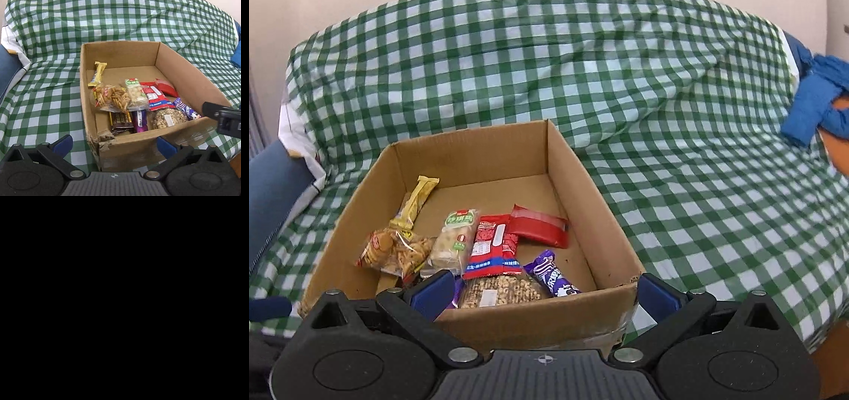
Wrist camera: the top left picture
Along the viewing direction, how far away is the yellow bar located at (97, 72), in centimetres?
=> 37.4 centimetres from the camera.
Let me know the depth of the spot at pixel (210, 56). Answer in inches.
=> Estimated at 28.5 inches.
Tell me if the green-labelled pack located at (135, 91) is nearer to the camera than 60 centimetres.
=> Yep
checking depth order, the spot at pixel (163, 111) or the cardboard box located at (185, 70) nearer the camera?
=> The spot at pixel (163, 111) is in front.
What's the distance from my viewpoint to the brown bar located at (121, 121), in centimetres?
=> That's 25.8 centimetres.
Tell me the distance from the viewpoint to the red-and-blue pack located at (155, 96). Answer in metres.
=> Somewhere near 0.307 metres.
